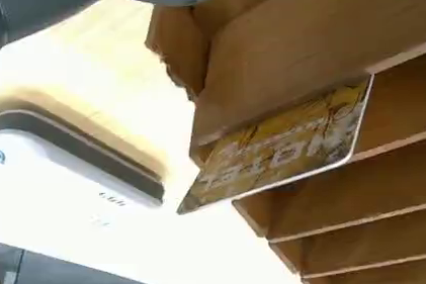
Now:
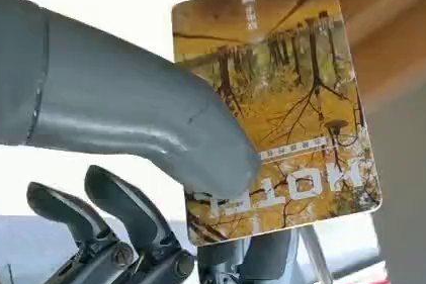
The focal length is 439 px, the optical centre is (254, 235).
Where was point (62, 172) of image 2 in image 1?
[83, 235]
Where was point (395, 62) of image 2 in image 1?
out of view
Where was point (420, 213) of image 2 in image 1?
out of view
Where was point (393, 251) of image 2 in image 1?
out of view
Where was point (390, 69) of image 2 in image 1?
out of view
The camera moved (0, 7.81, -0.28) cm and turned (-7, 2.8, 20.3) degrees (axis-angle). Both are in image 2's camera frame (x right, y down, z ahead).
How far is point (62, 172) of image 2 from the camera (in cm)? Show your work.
Match in image 1: (83, 235)
Lens distortion: small
With the camera's turn undone = (83, 235) rotated by (7, -2.8, -20.3) degrees = (60, 246)
Disparity in y = 246 - 172 = 74 px
Pixels from centre = 246 - 235 = 11 px
Depth = (focal length × move down - pixels from centre × move ahead) / disparity = (439 × 7.81 - 11 × (-0.28)) / 74 = (3428.59 - (-3.08)) / 74 = 3431.67 / 74 = 46.4 cm
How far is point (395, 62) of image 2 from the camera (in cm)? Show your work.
Match in image 1: out of view, so can't triangulate
Depth ≈ 20.9 cm
